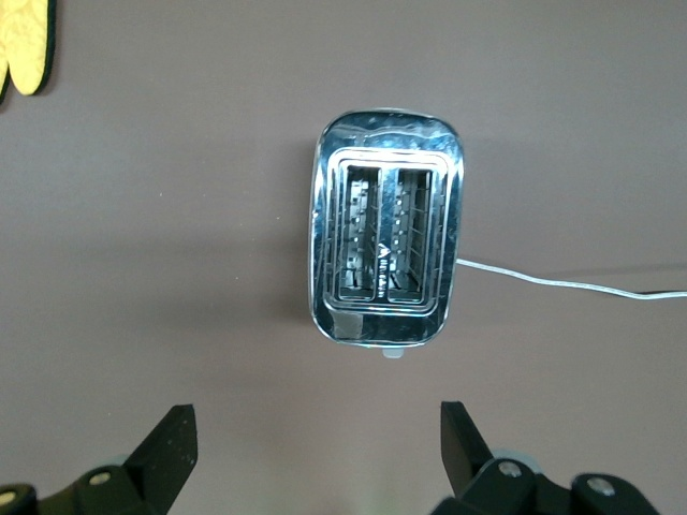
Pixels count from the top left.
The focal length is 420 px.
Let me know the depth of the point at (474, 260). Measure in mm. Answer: ~615 millimetres
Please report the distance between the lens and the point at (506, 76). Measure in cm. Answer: ~57.3 centimetres
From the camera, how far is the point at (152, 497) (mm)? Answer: ~122 millimetres
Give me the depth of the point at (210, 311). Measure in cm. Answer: ~62.8 centimetres
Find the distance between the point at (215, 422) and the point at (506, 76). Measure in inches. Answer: ~26.6 inches
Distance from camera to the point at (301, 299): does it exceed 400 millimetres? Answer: yes
